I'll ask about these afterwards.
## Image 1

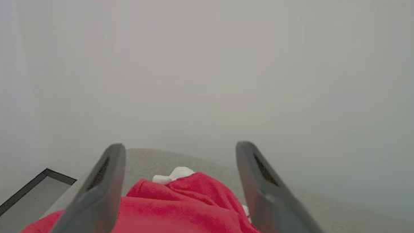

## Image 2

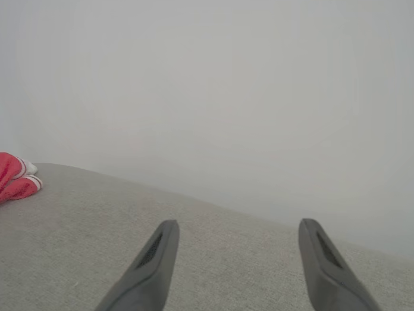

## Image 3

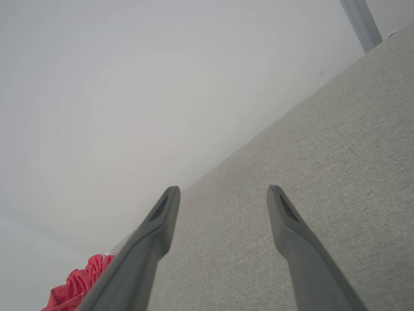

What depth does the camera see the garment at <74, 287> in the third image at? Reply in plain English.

49.0 cm.

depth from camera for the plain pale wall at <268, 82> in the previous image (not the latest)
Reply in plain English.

About 43.2 cm.

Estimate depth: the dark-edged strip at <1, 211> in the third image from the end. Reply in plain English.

About 67.1 cm.

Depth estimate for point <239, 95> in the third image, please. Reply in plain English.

Maybe 55.8 cm.

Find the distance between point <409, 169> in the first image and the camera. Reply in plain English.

Its depth is about 45.9 cm.

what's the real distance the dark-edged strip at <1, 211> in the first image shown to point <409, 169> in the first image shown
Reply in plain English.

I get 88.0 cm.

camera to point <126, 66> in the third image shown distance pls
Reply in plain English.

53.8 cm.

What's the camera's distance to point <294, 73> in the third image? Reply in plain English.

That's 52.1 cm.

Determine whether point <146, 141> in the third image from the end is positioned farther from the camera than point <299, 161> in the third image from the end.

yes

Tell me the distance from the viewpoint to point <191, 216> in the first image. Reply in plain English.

25.1 cm or so.

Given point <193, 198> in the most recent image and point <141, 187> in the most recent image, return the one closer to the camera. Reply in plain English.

Point <193, 198> in the most recent image is the nearer one.

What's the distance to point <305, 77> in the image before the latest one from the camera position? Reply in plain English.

I'd estimate 40.4 cm.

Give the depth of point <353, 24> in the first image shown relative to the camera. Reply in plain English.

38.5 cm or so.

